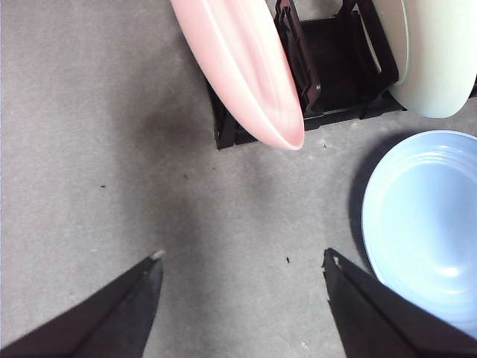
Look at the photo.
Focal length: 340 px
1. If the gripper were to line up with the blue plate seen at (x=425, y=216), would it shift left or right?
Right, no doubt.
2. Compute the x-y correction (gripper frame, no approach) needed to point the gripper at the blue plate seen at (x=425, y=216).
Move the gripper 183 millimetres to the right and 85 millimetres down.
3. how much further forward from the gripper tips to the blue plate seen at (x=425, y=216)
About 206 millimetres along the axis.
